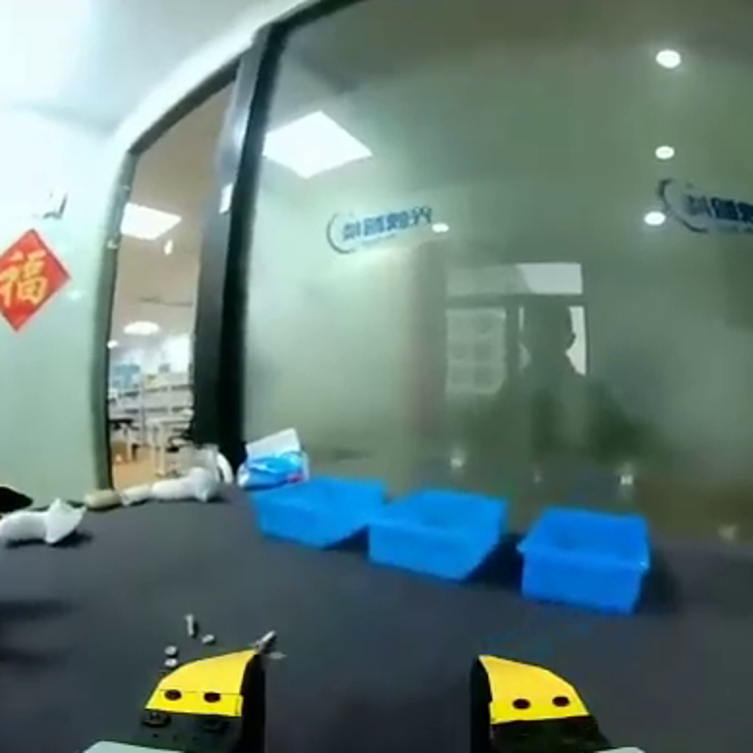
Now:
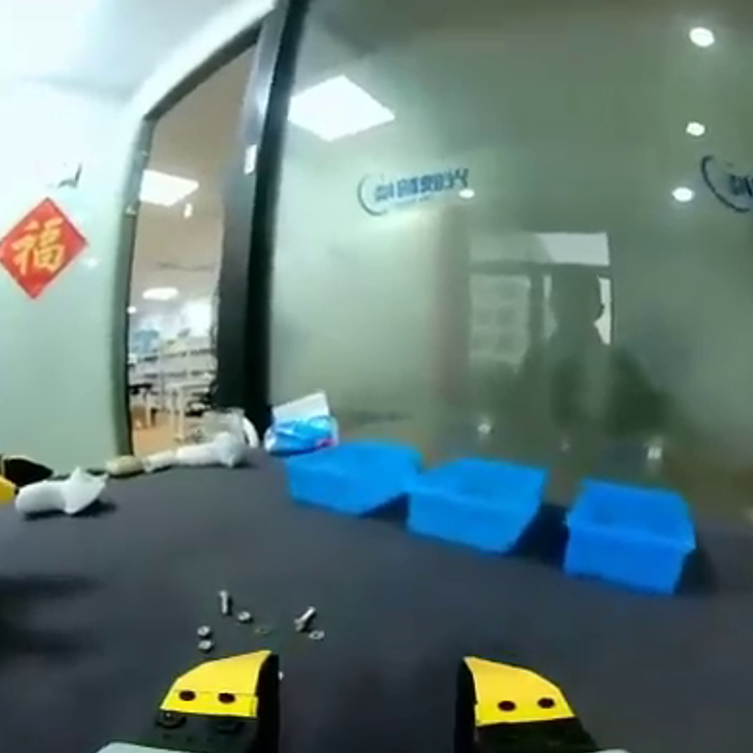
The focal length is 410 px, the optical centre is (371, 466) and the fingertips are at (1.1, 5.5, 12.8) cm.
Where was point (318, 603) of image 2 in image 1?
[280, 627]
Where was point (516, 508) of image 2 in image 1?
[475, 538]
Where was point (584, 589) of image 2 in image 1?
[546, 612]
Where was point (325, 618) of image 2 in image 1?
[286, 642]
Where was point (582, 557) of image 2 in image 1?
[543, 581]
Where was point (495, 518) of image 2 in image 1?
[454, 547]
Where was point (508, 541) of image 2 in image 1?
[467, 569]
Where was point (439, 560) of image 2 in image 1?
[399, 588]
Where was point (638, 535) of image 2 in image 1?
[596, 559]
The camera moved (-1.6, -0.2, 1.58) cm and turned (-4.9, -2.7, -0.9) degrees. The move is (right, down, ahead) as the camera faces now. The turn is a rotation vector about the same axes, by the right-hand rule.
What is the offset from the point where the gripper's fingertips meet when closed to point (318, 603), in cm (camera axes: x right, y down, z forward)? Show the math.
Match in image 1: (280, 627)
Lens distortion: too large to triangulate
Depth ≈ 28.7 cm
Right of the camera ≈ -3.9 cm
Down from the camera ≈ 10.1 cm
Offset = (right, down, depth) - fingertips = (-3.9, 10.1, 28.7) - (1.1, 5.5, 12.8) = (-5.0, 4.6, 15.9) cm
Is that point where the fingertips would close? no
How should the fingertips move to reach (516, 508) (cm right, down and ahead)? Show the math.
Match in image 1: (475, 538)
Lens distortion: too large to triangulate
Depth ≈ 35.6 cm
Right of the camera ≈ 13.2 cm
Down from the camera ≈ 3.9 cm
Offset = (right, down, depth) - fingertips = (13.2, 3.9, 35.6) - (1.1, 5.5, 12.8) = (12.1, -1.6, 22.8) cm
Is that point where the fingertips would close? no
